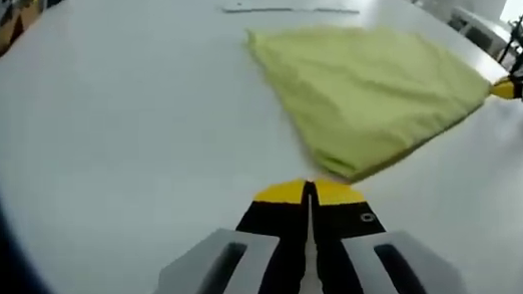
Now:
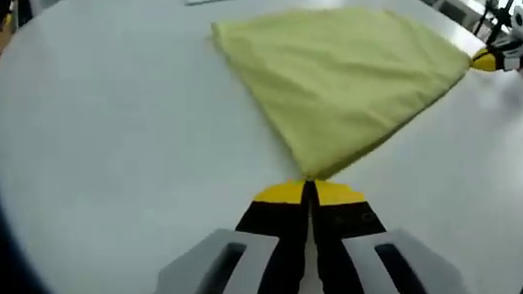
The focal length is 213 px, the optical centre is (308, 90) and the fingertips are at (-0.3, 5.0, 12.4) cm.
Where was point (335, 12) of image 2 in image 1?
[364, 31]
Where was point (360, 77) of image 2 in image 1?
[383, 95]
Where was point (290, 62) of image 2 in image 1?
[320, 76]
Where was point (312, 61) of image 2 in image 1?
[339, 76]
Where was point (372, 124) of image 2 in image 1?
[393, 142]
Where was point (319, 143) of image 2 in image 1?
[342, 155]
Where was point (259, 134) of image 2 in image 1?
[287, 142]
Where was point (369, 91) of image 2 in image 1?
[391, 109]
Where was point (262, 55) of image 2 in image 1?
[294, 67]
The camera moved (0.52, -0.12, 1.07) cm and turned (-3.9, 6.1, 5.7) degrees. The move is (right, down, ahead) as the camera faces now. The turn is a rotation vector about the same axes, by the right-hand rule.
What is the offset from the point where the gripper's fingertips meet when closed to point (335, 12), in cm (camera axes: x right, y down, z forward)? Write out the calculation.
Match in image 1: (364, 31)
Lens distortion: small
Without the rotation = (364, 31) rotated by (3.9, -6.1, -5.7) degrees = (335, 12)
Disparity in x = 335 − 335 = 0 px, too small to triangulate
Estimated depth ≈ 31.9 cm
Right of the camera ≈ 4.2 cm
Down from the camera ≈ -12.2 cm
Offset = (right, down, depth) − fingertips = (4.2, -12.2, 31.9) − (-0.3, 5.0, 12.4) = (4.5, -17.2, 19.5) cm
Between the fingers? no
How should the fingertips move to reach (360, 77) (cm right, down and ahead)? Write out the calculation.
Match in image 1: (383, 95)
Lens distortion: small
Without the rotation = (383, 95) rotated by (3.9, -6.1, -5.7) degrees = (358, 74)
Disparity in y = 74 − 77 = -3 px, too small to triangulate
Estimated depth ≈ 19.9 cm
Right of the camera = (x − centre x) × depth / focal length = (360 − 308) × 19.9 / 213 = 4.9 cm
Down from the camera = (y − centre y) × depth / focal length = (77 − 90) × 19.9 / 213 = -1.2 cm
Offset = (right, down, depth) − fingertips = (4.9, -1.2, 19.9) − (-0.3, 5.0, 12.4) = (5.2, -6.2, 7.5) cm
Between the fingers? no
